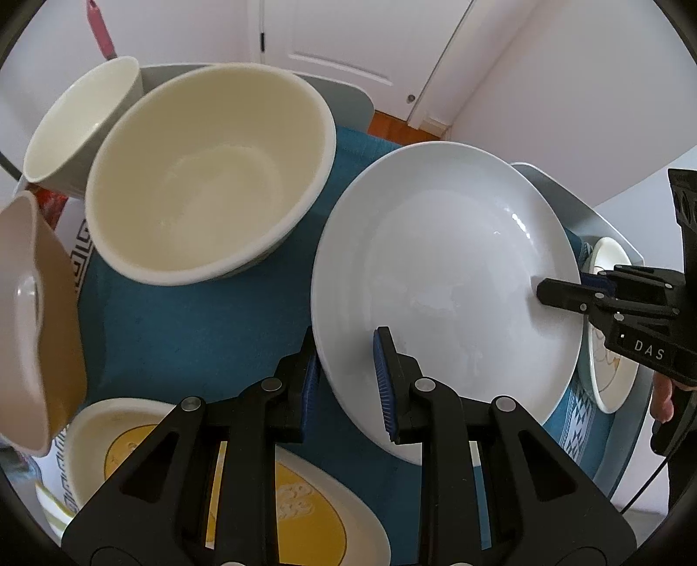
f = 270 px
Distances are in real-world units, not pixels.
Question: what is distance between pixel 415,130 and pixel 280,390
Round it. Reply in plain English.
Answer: About 139 cm apart.

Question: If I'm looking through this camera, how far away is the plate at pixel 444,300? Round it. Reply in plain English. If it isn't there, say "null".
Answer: Approximately 15 cm.

